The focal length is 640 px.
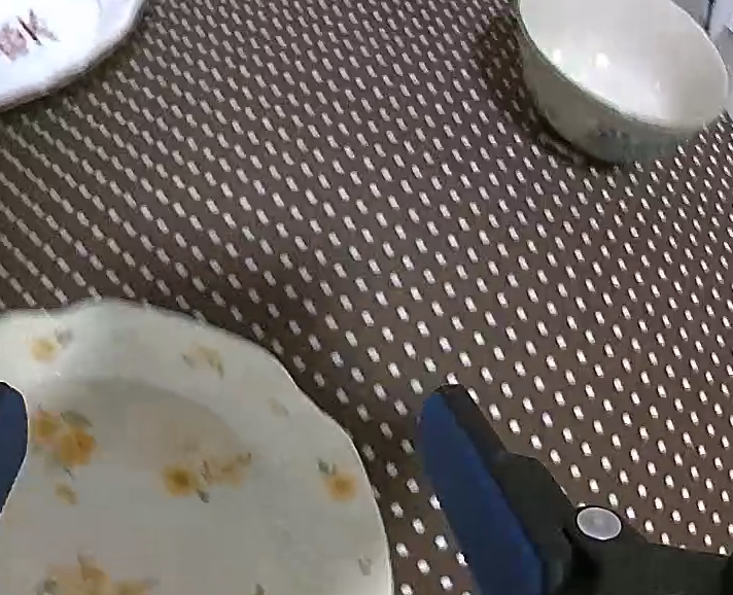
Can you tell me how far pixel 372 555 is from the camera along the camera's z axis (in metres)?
0.199

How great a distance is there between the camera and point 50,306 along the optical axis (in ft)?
0.868

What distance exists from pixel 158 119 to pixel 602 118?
0.752 ft

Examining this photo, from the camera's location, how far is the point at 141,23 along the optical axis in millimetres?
355

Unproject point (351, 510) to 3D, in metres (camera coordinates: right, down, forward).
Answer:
(-0.003, 0.071, 0.205)

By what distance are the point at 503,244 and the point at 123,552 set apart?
21.8 centimetres

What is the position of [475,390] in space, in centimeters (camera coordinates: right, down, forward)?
(4.8, 4.0, 27.3)

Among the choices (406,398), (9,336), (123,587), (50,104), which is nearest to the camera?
(123,587)

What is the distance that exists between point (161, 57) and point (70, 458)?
24.3 centimetres

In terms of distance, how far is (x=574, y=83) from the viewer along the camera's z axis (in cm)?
26.5

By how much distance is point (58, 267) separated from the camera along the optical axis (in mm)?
274

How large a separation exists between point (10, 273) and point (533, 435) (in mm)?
252

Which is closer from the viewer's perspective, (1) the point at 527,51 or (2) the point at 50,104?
(1) the point at 527,51

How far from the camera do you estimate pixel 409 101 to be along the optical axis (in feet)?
1.129

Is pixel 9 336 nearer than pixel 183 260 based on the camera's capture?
Yes

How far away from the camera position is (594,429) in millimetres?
274

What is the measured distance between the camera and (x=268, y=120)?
32.8 cm
